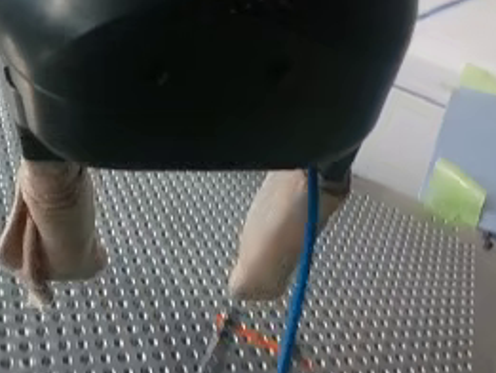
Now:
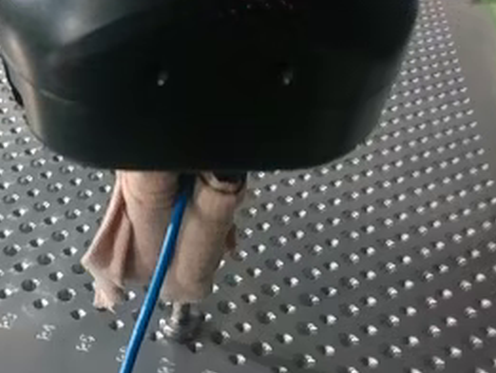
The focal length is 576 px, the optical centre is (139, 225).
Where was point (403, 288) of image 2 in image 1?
out of view
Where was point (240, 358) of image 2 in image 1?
out of view
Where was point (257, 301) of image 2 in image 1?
out of view
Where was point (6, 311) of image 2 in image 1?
out of view
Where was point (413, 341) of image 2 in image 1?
out of view
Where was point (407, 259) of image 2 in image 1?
out of view
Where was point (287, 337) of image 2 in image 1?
out of view
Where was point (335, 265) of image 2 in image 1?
out of view
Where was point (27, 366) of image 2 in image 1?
out of view
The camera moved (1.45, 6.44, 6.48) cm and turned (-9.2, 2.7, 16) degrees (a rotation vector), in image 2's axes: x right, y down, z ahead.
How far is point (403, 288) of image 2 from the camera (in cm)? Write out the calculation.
In image 1: out of view, so can't triangulate
Estimated depth ≈ 31.2 cm
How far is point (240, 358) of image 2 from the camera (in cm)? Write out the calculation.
In image 1: out of view, so can't triangulate
Estimated depth ≈ 27.2 cm
